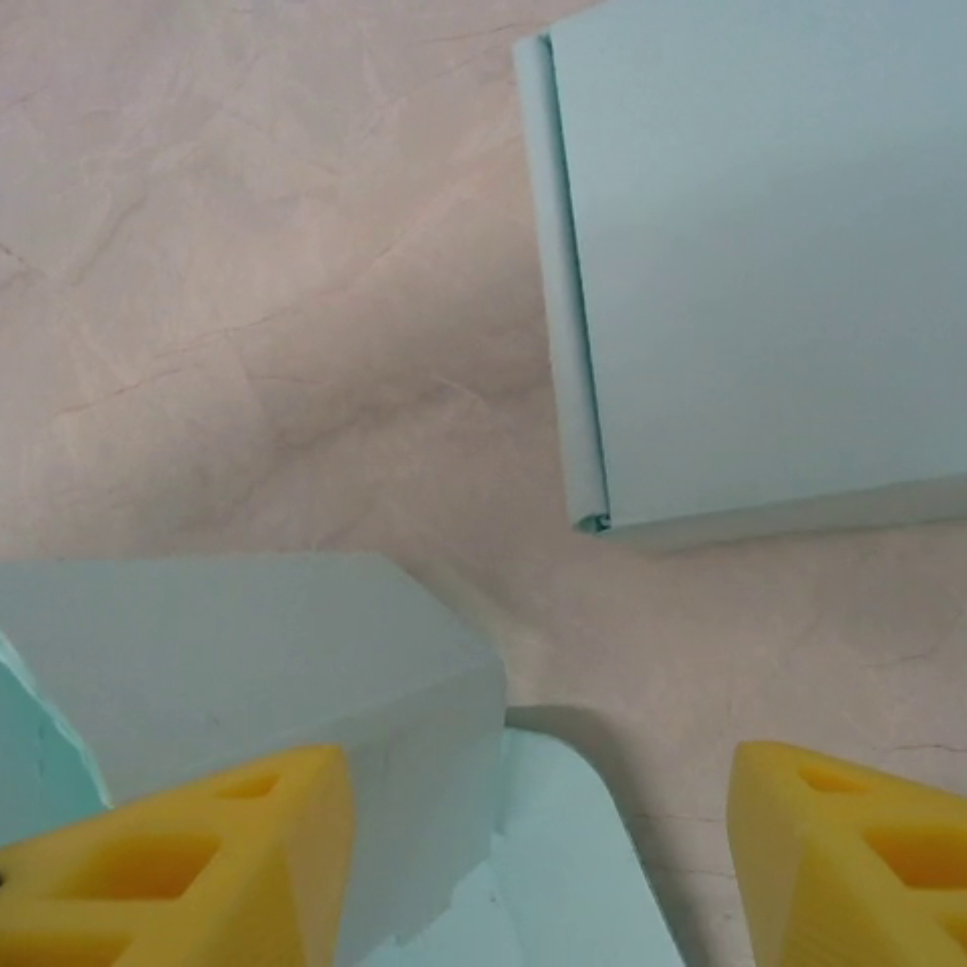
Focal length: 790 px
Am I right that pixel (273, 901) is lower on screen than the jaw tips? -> yes
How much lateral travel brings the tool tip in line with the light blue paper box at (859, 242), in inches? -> right: 2.0 in
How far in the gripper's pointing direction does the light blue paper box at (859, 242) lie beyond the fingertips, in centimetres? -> 6.2 cm
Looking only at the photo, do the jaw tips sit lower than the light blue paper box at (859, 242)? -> yes
